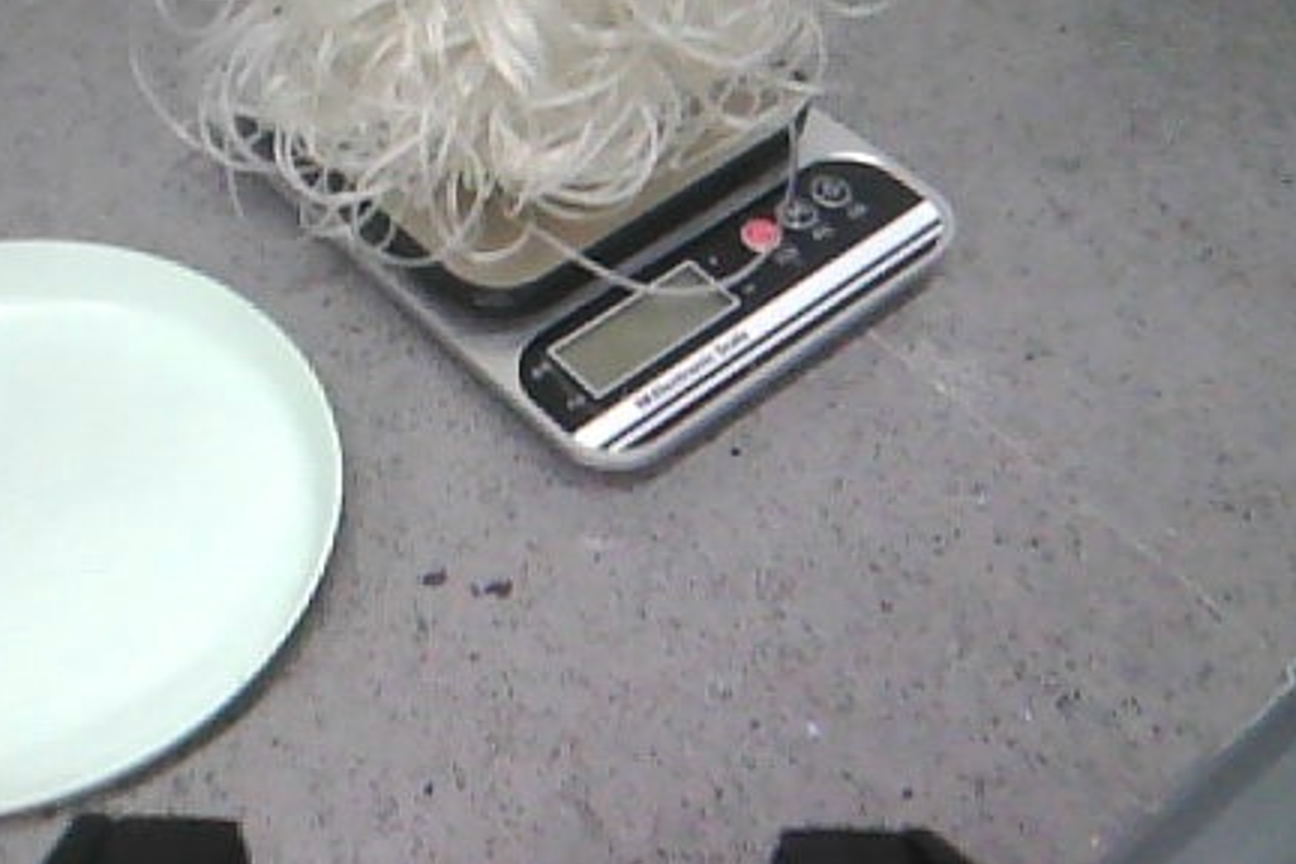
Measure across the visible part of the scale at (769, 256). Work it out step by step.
Physical size ≈ 15.1 cm
Edges: (471, 369), (952, 219)
Size in the image = √((952 − 471)² + (369 − 219)²) = 504 px
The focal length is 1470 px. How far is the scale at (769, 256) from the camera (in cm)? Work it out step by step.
Distance from the camera = focal length × physical size ÷ size in the image = 1470 × 15.1 ÷ 504 = 44.0 cm
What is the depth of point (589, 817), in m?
0.353
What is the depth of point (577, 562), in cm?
39.3
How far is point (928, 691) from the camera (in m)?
0.371
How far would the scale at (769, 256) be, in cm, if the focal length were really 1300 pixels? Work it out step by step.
Distance from the camera = focal length × physical size ÷ size in the image = 1300 × 15.1 ÷ 504 = 38.9 cm
